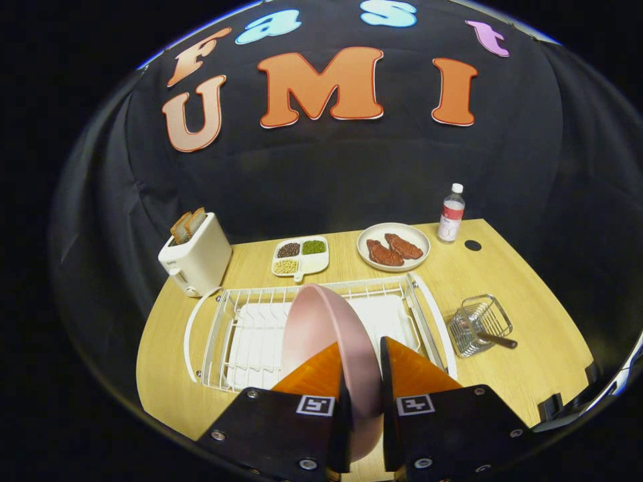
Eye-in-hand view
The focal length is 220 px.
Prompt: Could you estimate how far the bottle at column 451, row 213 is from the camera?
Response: Close to 49 centimetres.

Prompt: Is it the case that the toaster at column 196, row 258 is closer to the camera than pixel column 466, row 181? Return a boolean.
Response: true

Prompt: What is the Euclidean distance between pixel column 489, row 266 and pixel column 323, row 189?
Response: Just about 55 centimetres.

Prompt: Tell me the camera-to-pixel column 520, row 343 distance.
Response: 24 centimetres, roughly.

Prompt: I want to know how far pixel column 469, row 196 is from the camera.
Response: 63 centimetres or so.

